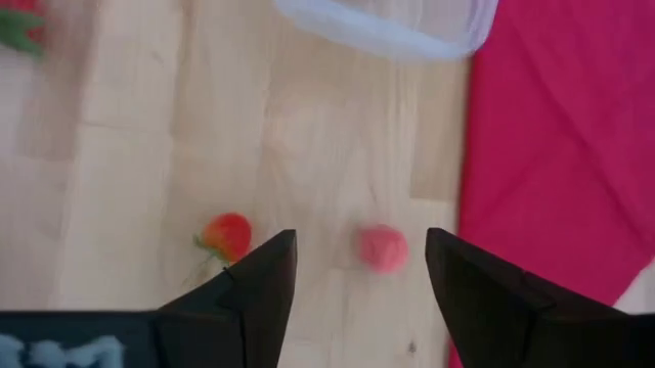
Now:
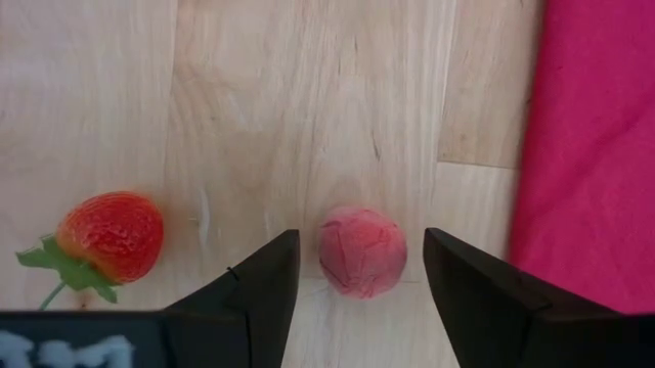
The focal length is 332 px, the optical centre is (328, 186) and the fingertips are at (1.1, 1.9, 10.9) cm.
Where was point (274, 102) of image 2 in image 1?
[315, 165]
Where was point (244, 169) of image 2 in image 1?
[297, 203]
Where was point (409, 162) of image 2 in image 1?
[392, 198]
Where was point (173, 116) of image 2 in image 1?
[260, 174]
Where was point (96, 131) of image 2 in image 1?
[218, 181]
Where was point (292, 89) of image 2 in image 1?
[324, 157]
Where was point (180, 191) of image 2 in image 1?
[262, 215]
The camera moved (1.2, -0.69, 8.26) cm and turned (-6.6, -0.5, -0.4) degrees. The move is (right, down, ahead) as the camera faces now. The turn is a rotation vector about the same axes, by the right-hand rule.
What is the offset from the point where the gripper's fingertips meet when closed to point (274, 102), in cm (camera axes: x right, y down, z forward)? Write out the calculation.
Same point in image 1: (315, 165)
Lens distortion: small
Corrected for the turn = (315, 165) rotated by (6.6, 0.5, 0.4) degrees = (318, 126)
Disparity in x = 318 - 274 = 44 px
Pixels from centre = 318 - 328 = -10 px
Depth = (focal length · move right - pixels from centre · move ahead) / disparity = (332 · 1.2 - (-10) · 8.26) / 44 = (398.4 - (-82.6)) / 44 = 481 / 44 = 10.9 cm
Right of the camera = (x - centre x) · depth / focal length = (274 - 328) · 10.9 / 332 = -1.8 cm
Down from the camera = (y - centre y) · depth / focal length = (102 - 186) · 10.9 / 332 = -2.8 cm
Offset = (right, down, depth) - fingertips = (-1.8, -2.8, 10.9) - (1.1, 1.9, 10.9) = (-2.9, -4.7, 0.0) cm
Between the fingers? no
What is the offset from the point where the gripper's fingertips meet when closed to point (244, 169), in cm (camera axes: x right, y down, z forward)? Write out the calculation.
Same point in image 1: (297, 203)
Lens distortion: small
Corrected for the turn = (297, 203) rotated by (6.6, 0.5, 0.4) degrees = (300, 165)
Disparity in x = 300 - 244 = 56 px
Pixels from centre = 300 - 328 = -28 px
Depth = (focal length · move right - pixels from centre · move ahead) / disparity = (332 · 1.2 - (-28) · 8.26) / 56 = (398.4 - (-231.28)) / 56 = 629.68 / 56 = 11.2 cm
Right of the camera = (x - centre x) · depth / focal length = (244 - 328) · 11.2 / 332 = -2.8 cm
Down from the camera = (y - centre y) · depth / focal length = (169 - 186) · 11.2 / 332 = -0.6 cm
Offset = (right, down, depth) - fingertips = (-2.8, -0.6, 11.2) - (1.1, 1.9, 10.9) = (-3.9, -2.5, 0.3) cm
Between the fingers? no
